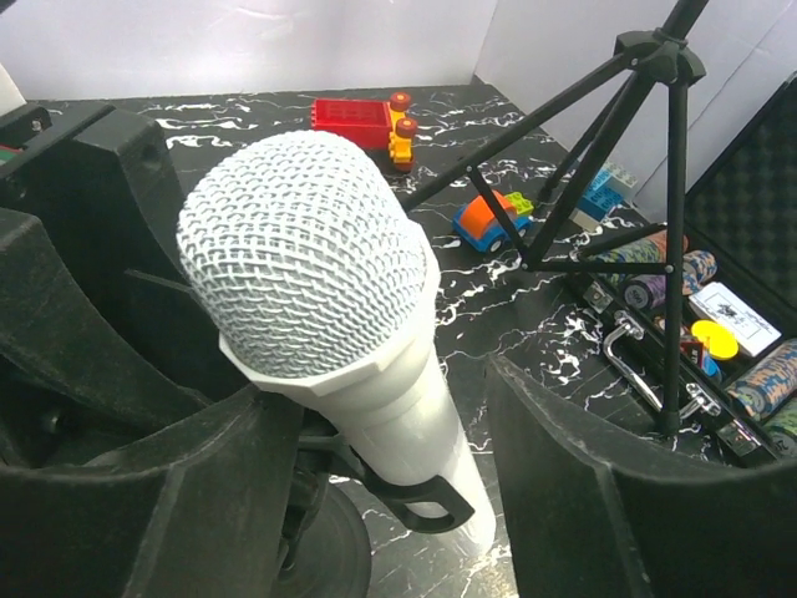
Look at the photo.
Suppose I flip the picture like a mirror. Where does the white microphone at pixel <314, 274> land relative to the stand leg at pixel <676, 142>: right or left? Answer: right
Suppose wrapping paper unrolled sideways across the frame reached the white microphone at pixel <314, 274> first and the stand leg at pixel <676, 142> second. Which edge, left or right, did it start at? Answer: left
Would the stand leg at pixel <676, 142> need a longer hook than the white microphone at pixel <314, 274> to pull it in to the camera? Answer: yes
